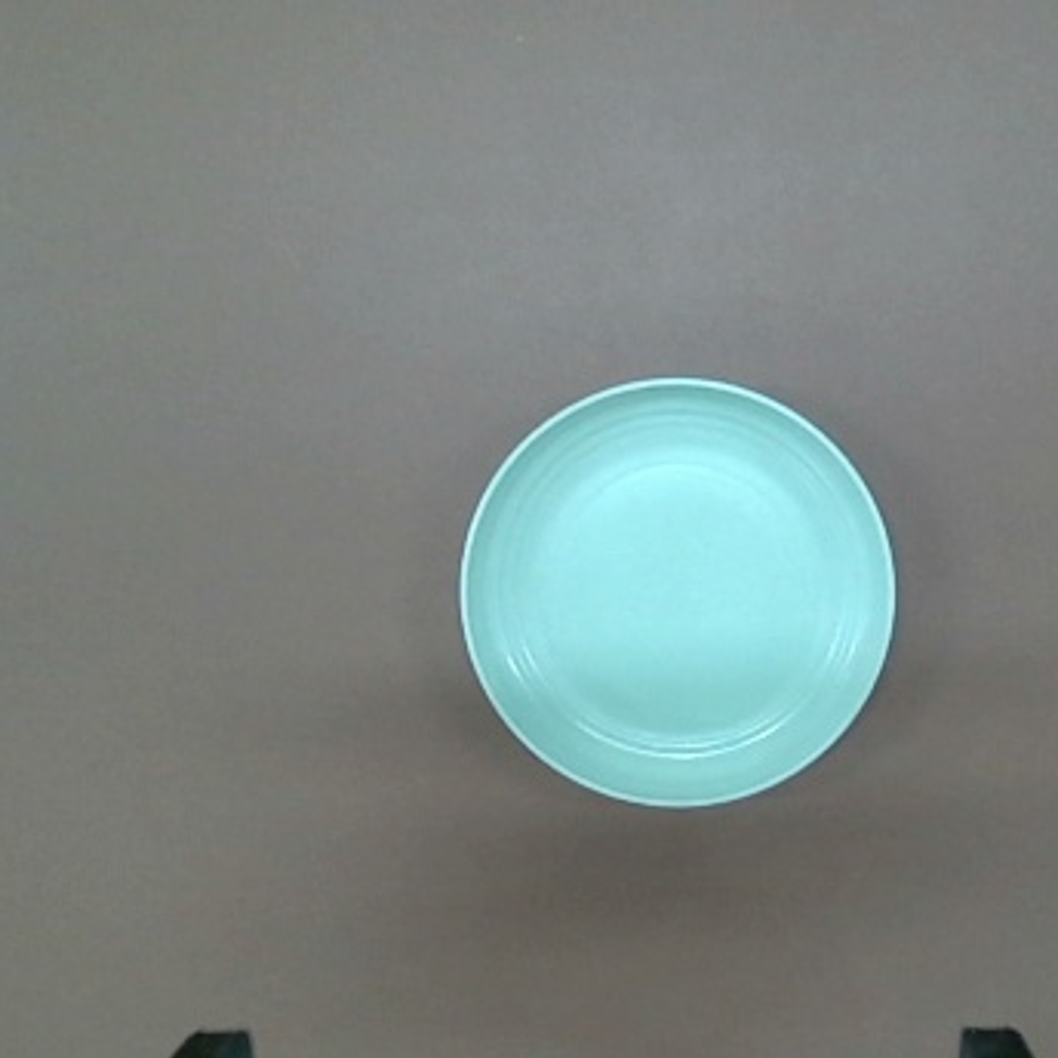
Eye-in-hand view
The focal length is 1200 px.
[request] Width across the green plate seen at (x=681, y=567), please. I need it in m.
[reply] 0.197
